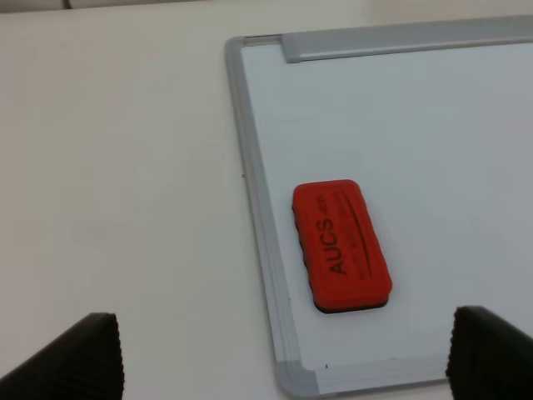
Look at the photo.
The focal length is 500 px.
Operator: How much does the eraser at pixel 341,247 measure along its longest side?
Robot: 11.2 centimeters.
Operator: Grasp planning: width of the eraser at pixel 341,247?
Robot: 6.0 centimeters.
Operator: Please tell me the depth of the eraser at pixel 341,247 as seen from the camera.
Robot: 39.7 centimeters.
